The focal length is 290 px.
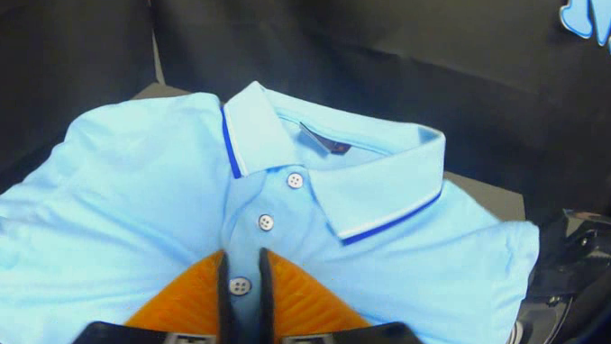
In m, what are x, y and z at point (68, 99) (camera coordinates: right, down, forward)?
(-0.473, -0.154, 0.420)

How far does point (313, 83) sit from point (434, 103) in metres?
0.27

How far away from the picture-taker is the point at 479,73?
465 mm

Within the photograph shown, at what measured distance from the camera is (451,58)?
1.528ft

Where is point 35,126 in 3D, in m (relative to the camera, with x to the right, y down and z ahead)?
(-0.535, -0.083, 0.385)

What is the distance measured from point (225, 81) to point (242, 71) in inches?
1.99

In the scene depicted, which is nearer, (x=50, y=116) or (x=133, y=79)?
(x=50, y=116)

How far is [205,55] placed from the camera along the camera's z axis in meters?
0.56

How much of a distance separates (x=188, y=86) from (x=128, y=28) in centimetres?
22.4

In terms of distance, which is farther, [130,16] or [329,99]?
[329,99]

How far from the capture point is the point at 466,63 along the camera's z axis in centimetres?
46.3

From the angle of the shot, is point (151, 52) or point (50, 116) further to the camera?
point (151, 52)

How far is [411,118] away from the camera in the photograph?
0.60 m

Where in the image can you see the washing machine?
(579, 255)

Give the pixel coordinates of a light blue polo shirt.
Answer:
(119, 210)

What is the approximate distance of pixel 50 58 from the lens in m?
0.34

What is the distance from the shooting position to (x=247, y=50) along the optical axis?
0.57 metres

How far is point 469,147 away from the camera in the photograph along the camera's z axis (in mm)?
600

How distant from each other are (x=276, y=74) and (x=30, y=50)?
53.6 centimetres
